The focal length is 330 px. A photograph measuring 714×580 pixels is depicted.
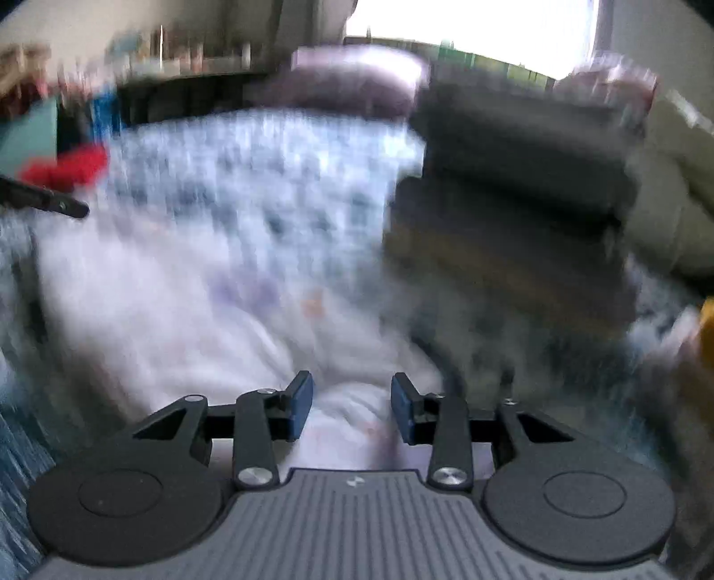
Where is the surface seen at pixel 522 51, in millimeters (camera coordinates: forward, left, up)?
(1055, -780, 1156)

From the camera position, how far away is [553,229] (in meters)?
0.259

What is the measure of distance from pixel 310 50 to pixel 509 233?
1.675 m

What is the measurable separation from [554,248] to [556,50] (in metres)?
1.537

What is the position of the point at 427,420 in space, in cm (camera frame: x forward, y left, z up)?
(9.3, -2.2, -3.6)

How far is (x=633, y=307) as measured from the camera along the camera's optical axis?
23.6 cm

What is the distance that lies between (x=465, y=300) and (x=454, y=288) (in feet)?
0.052

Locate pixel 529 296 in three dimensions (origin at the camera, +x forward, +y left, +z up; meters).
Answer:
(0.278, -0.163, 0.005)

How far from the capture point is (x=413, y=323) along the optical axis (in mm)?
250

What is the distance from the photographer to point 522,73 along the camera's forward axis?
41.61 inches

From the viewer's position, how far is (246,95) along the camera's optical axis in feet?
4.461

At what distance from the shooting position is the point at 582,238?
0.246m

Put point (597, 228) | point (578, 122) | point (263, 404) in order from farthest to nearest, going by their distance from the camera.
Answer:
point (597, 228) → point (578, 122) → point (263, 404)

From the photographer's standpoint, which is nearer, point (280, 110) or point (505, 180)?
point (505, 180)

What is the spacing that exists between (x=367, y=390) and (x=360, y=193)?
31.6 centimetres

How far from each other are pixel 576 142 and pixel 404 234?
0.627 feet

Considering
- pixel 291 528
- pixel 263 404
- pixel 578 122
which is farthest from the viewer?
pixel 578 122

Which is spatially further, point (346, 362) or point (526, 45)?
point (526, 45)

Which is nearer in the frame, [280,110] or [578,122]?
[578,122]

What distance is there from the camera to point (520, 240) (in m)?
0.272

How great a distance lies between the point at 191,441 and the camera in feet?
0.213

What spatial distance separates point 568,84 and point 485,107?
48.5cm

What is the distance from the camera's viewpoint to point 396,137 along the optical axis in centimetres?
82.6
